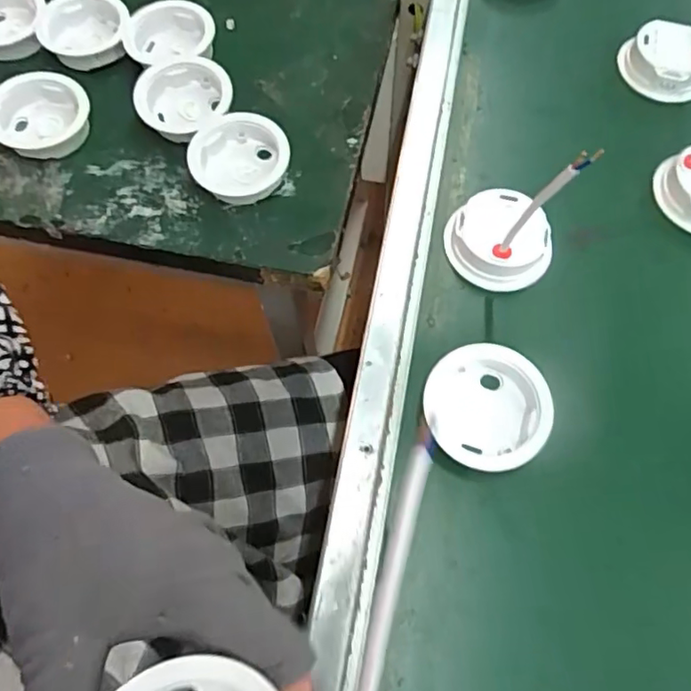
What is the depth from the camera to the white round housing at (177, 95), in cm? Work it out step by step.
Edges: (132, 99), (232, 99)
Real size across the view ≈ 7.9 cm
Apparent size = 232 - 132 = 100 px
Focal length ≈ 590 px
Depth = focal length × real size / apparent size = 590 × 7.9 / 100 = 46.6 cm
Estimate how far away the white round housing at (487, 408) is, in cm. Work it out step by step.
Edges: (421, 408), (554, 408)
Real size across the view ≈ 7.8 cm
Apparent size = 554 - 421 = 133 px
Depth = focal length × real size / apparent size = 590 × 7.8 / 133 = 34.6 cm
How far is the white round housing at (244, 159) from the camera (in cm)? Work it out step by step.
Edges: (186, 159), (291, 159)
Real size across the view ≈ 7.9 cm
Apparent size = 291 - 186 = 105 px
Depth = focal length × real size / apparent size = 590 × 7.9 / 105 = 44.4 cm
